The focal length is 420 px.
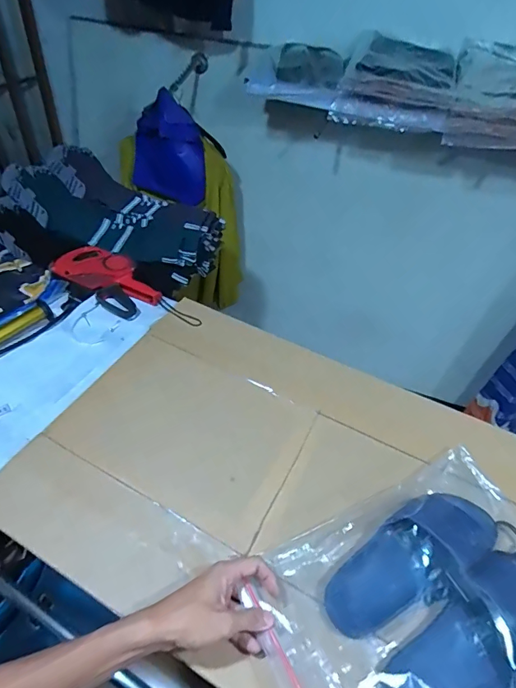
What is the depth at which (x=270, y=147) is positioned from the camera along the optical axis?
163.7cm

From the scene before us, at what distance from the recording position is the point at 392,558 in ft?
1.659

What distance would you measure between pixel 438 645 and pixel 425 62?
1.425 metres

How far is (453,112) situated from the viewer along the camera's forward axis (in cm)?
109.7

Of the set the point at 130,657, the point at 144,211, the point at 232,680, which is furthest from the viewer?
the point at 144,211

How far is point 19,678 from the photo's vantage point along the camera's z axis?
377 millimetres

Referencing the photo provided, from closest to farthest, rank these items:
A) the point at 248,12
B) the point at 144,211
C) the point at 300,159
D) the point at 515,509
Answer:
the point at 515,509 → the point at 144,211 → the point at 248,12 → the point at 300,159

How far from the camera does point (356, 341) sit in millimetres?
2011

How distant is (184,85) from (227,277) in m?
0.711

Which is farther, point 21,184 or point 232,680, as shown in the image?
point 21,184

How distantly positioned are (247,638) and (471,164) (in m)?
1.550

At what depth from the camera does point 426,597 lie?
0.479m

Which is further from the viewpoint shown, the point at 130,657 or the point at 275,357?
the point at 275,357

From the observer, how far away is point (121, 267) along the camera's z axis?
880 mm

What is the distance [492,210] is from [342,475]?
1.337 metres

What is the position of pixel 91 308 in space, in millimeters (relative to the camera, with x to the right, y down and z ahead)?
(-335, -72, 846)

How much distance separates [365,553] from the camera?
0.522 meters

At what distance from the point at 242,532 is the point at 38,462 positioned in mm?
308

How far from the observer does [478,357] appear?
5.796 ft

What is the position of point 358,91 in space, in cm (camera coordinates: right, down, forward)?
(27.5, -68.8, 114.5)

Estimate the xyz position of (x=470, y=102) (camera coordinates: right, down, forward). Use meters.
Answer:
(0.552, -0.626, 1.091)

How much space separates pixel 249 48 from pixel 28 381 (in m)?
1.413

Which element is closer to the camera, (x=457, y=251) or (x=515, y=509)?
(x=515, y=509)
